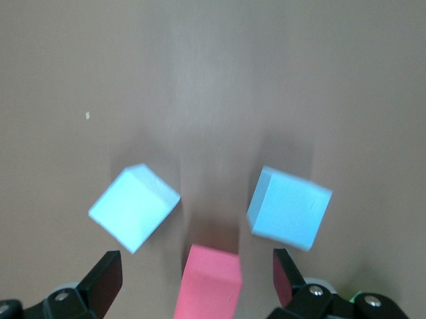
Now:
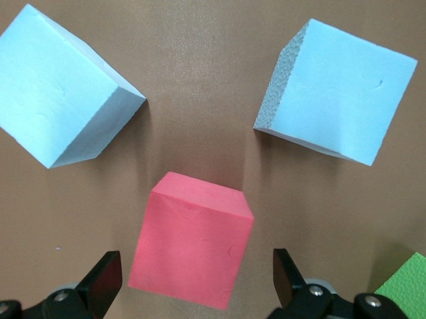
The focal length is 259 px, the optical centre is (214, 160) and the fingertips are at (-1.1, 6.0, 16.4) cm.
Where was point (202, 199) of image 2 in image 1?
[213, 269]
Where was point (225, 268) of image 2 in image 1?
[227, 309]
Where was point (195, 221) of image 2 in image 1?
[211, 282]
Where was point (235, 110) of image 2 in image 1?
[235, 201]
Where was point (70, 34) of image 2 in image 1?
[144, 172]
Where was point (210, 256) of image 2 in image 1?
[218, 303]
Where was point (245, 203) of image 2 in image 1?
[239, 265]
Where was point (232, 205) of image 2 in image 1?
[230, 270]
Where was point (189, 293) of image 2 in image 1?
out of view
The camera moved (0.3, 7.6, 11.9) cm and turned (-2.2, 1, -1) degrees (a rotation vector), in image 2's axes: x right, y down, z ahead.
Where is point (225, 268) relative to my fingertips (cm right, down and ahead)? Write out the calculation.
Match in image 1: (227, 309)
Lens distortion: small, but the shift is too small to rely on once the turn is undone
Depth by eye ≈ 14.5 cm
Right of the camera = (x - centre x) × depth / focal length = (225 - 214) × 14.5 / 259 = 0.6 cm
Down from the camera = (y - centre y) × depth / focal length = (268 - 160) × 14.5 / 259 = 6.0 cm
Offset = (right, down, depth) - fingertips = (0.6, 6.0, 14.5) - (-1.1, 6.0, 16.4) = (1.7, 0.0, -1.9) cm
Between the fingers? yes
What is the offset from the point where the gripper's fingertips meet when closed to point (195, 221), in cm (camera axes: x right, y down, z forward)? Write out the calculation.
Match in image 1: (211, 282)
Lens distortion: small
Without the rotation = (211, 282) rotated by (2.2, -1, 1) degrees = (205, 270)
Disparity in y = 270 - 221 = 49 px
Pixels from centre = 270 - 160 = 110 px
Depth = (focal length × move down - pixels from centre × move ahead) / disparity = (259 × 7.6 - 110 × 11.9) / 49 = (1968.4 - 1309) / 49 = 659.4 / 49 = 13.5 cm
Right of the camera = (x - centre x) × depth / focal length = (195 - 214) × 13.5 / 259 = -1.0 cm
Down from the camera = (y - centre y) × depth / focal length = (221 - 160) × 13.5 / 259 = 3.2 cm
Offset = (right, down, depth) - fingertips = (-1.0, 3.2, 13.5) - (-1.1, 6.0, 16.4) = (0.1, -2.8, -2.9) cm
Between the fingers? no
